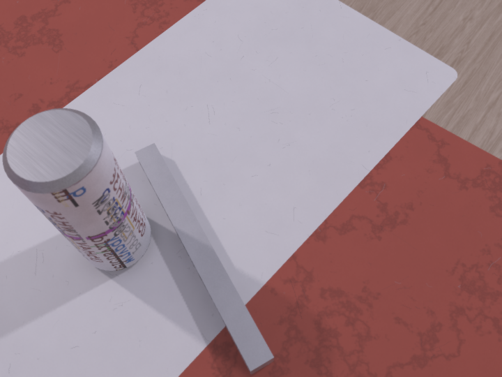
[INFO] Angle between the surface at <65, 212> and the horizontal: 90 deg
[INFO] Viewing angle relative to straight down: 28 deg
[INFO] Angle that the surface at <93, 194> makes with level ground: 90 deg
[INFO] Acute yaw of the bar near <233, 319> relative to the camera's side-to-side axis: 61 deg
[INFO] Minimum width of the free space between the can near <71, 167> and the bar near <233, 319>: 1.5cm
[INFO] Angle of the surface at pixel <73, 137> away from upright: 90 deg
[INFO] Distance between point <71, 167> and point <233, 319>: 15.0cm
